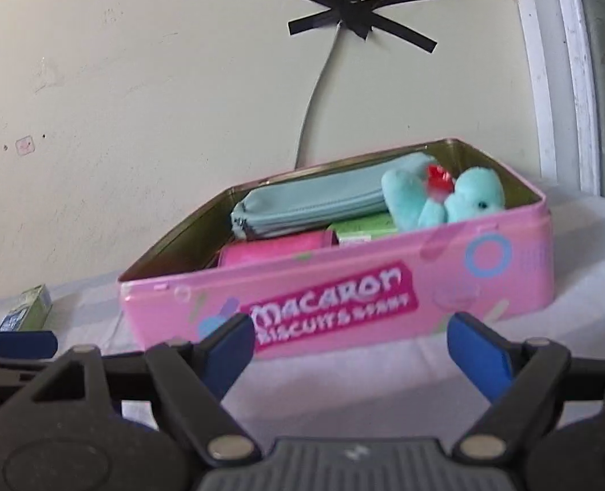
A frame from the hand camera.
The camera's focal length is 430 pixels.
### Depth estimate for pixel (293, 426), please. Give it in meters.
Around 0.213 meters.

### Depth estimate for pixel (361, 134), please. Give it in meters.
Around 0.537 meters.

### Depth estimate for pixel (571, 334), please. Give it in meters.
Around 0.206 meters.

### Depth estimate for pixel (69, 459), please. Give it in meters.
Around 0.051 meters.

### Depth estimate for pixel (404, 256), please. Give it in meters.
Around 0.233 meters.

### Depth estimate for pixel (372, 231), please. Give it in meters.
Around 0.368 meters.

